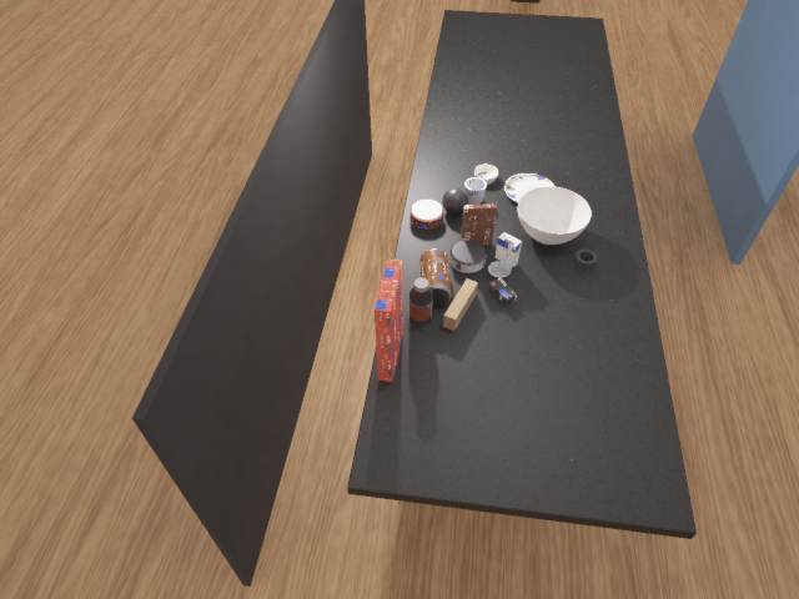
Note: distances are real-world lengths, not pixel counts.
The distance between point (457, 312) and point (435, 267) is 0.12 metres.
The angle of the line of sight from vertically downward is 41°.
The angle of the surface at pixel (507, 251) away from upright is 0°.
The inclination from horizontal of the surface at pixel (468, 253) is 0°.
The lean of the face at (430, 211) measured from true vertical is 89°.
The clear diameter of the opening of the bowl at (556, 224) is 0.17 metres.
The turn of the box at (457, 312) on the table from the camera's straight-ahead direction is 28°.
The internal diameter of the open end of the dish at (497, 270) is 0.05 metres.
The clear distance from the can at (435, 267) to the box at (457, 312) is 0.01 metres.
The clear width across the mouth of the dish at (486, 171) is 0.06 metres.
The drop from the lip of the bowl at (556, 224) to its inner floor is 0.07 metres.
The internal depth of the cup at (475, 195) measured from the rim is 0.05 metres.
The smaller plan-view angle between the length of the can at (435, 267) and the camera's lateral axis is 90°.
